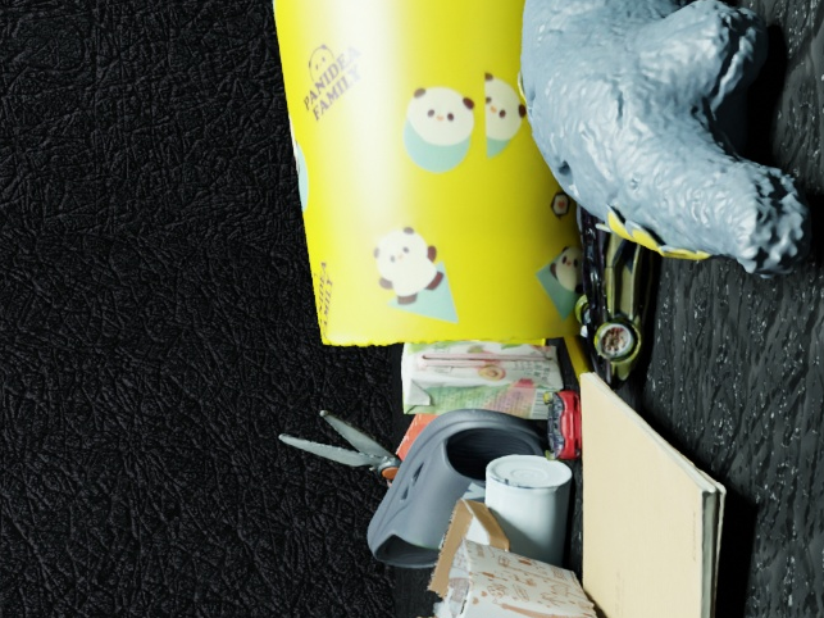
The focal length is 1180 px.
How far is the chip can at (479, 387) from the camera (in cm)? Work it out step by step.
Edge pixels: (401, 387), (562, 387)
Physical size parallel to the image plane ≈ 14.3 cm
Size in the image = 562 - 401 = 161 px
Distance = focal length · physical size / size in the image = 1180 · 14.3 / 161 = 104.8 cm
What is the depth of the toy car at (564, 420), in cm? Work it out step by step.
Edge pixels: (563, 390), (565, 460)
Physical size parallel to the image plane ≈ 4.9 cm
Size in the image = √((565 - 563)² + (460 - 390)²) = 70 px
Distance = focal length · physical size / size in the image = 1180 · 4.9 / 70 = 82.6 cm
